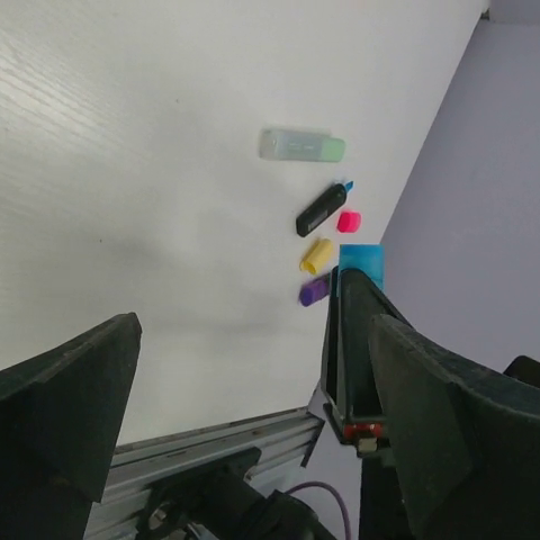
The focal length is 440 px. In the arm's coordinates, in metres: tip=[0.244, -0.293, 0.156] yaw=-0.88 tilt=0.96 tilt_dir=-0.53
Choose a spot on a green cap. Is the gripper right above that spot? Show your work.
Green cap: pixel (333, 146)
Spot straight below the gripper: (27, 211)
Error right in the picture ≈ 0.278 m
Error up in the picture ≈ -0.039 m (as if seen from straight overhead; perspective puts the point's pixel above the landing spot)
Picture right, in the arm's axes = (cos(yaw), sin(yaw)) = (cos(-0.88), sin(-0.88)) = (0.637, -0.771)
Picture up, in the arm's axes = (-sin(yaw), cos(yaw)) = (0.771, 0.637)
Move = error right × picture right + error up × picture up = 0.278 × (0.637, -0.771) + (-0.039) × (0.771, 0.637) = (0.147, -0.239) m
New position = tip + move = (0.244, -0.293) + (0.147, -0.239) = (0.391, -0.532) m
Length of the move = √(0.147² + (-0.239)²) = 0.281 m
Lined up (within 0.02 m)? 0.281 ≥ 0.02, so no
